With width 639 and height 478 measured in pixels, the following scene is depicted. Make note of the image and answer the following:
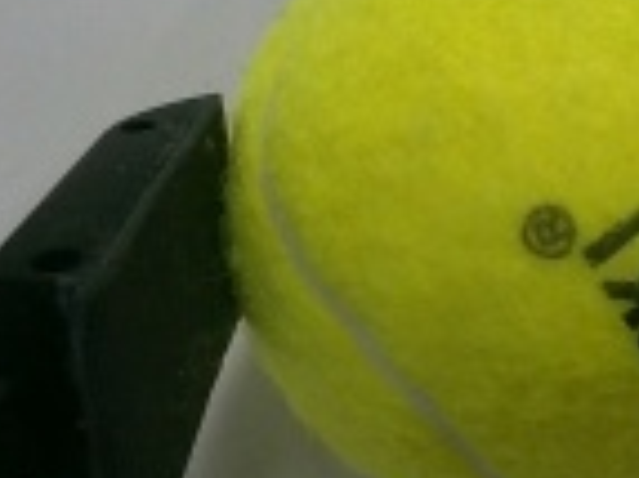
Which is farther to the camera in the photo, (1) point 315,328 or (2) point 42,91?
(2) point 42,91

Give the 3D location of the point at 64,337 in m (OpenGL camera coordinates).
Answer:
(-0.018, -0.007, -0.073)

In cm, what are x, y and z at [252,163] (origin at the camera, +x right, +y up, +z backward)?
(-0.5, 0.6, -8.3)

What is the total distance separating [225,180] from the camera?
98mm

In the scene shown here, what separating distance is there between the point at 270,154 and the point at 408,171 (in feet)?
0.050

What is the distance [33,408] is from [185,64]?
0.078m

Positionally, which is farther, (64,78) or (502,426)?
(64,78)

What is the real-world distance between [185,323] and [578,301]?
38mm

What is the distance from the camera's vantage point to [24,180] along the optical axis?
13.6cm

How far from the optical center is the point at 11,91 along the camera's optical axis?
14.2cm

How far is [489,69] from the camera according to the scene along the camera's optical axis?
2.59 inches

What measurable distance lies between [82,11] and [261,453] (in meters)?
0.070

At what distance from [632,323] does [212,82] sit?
91 millimetres

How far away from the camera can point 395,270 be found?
69mm

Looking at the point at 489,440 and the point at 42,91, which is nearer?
the point at 489,440

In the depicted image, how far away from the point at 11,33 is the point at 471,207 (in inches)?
3.91

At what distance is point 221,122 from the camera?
0.102 m

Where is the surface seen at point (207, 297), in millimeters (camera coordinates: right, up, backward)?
(-10, -6, -95)

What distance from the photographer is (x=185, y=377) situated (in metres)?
0.090

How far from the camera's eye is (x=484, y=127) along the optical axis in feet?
0.214

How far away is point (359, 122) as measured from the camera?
70mm
